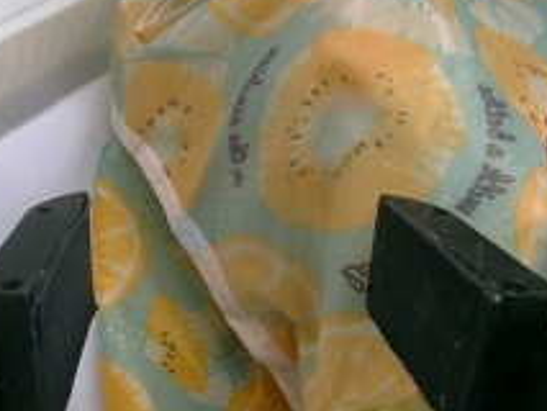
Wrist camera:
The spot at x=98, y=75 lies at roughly 21 centimeters from the camera.
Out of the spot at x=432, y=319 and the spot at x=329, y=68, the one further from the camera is the spot at x=329, y=68.
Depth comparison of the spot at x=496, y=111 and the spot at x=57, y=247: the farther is the spot at x=496, y=111.
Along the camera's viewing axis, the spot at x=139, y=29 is 17 centimeters out.
